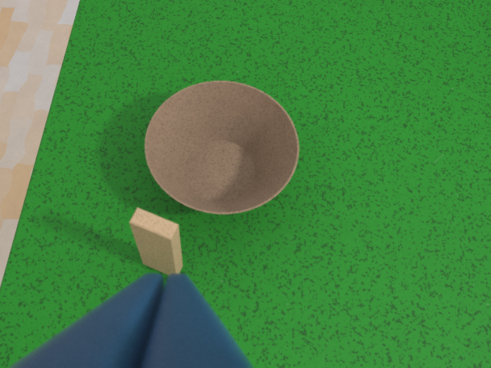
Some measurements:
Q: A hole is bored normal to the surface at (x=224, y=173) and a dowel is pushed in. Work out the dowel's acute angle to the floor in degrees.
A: 90°
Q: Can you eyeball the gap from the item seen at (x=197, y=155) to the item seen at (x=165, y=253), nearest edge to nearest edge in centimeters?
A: 2.7 centimeters
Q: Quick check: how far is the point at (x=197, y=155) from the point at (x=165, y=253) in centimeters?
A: 11.3 centimeters
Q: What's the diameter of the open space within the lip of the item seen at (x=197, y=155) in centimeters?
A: 10.9 centimeters
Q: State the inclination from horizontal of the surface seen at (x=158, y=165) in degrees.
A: 59°
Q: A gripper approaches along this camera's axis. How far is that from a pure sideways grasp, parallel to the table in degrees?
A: 64°
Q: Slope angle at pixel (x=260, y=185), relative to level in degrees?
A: 56°
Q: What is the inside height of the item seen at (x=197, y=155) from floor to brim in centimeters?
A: 4.3 centimeters
